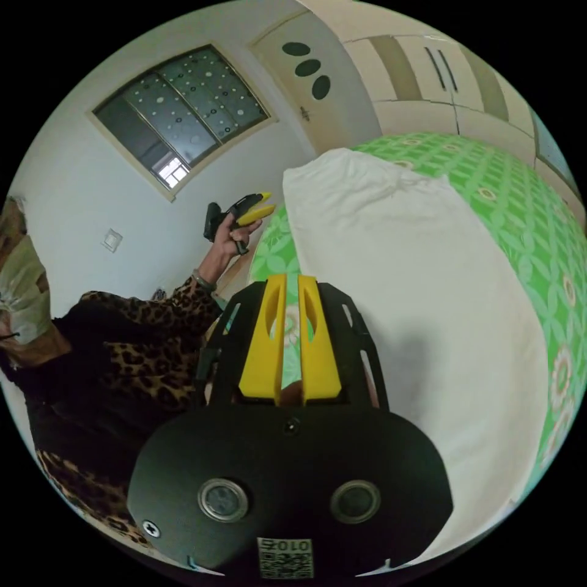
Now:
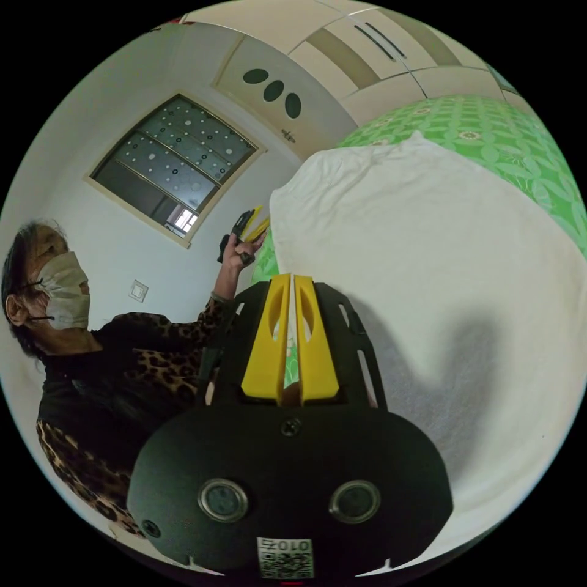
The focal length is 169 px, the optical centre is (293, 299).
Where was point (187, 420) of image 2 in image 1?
on the gripper
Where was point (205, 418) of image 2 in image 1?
on the gripper
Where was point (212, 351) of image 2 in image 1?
on the gripper
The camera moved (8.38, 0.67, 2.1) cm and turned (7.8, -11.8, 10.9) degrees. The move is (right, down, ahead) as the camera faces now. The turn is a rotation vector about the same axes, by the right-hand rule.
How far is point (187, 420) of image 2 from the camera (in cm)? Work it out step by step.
In image 1: it moves with the camera, so can't triangulate
Depth by eye ≈ 4.3 cm
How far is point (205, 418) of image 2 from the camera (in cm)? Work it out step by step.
In image 1: it moves with the camera, so can't triangulate
Depth by eye ≈ 4.4 cm
